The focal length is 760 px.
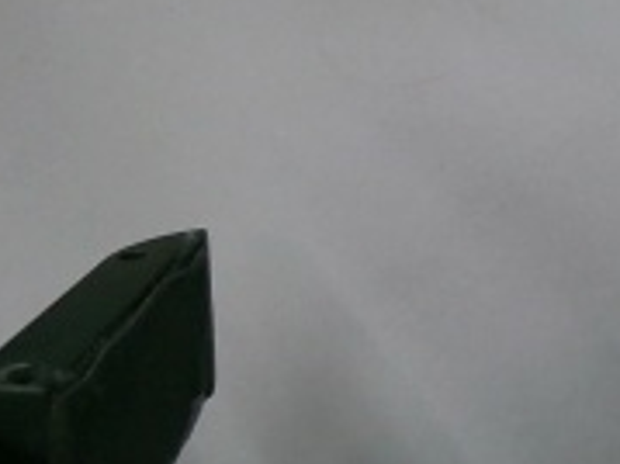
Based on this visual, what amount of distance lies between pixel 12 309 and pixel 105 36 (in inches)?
3.00

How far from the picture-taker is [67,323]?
0.239 ft

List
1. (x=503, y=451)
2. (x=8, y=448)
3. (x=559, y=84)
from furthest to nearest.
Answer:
(x=559, y=84) → (x=503, y=451) → (x=8, y=448)

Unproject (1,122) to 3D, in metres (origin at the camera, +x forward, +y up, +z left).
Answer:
(0.183, 0.025, 0.069)

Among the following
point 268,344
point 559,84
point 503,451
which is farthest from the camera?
point 559,84

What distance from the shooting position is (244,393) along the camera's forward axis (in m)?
0.13

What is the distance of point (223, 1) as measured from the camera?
0.19m

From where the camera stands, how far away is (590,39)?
0.16 m

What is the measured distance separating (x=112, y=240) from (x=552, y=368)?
0.09 m

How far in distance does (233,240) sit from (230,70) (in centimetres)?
4.8

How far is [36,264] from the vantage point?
15.6cm

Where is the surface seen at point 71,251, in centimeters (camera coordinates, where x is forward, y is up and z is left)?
(15.6, -0.4, 4.6)

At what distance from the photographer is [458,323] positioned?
0.419 feet

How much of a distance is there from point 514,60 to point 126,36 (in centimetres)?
9.5

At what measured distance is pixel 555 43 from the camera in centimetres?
16.2

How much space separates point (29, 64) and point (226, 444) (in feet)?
0.38

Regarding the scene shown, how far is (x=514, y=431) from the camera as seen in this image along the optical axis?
11.5cm

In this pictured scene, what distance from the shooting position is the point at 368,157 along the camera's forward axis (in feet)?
0.50

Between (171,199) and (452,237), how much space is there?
0.06 m

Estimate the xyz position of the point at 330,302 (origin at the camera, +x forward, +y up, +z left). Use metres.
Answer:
(0.136, -0.013, -0.004)

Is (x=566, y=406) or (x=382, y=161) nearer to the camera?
(x=566, y=406)

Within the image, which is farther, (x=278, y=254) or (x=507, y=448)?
(x=278, y=254)

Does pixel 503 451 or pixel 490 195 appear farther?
pixel 490 195
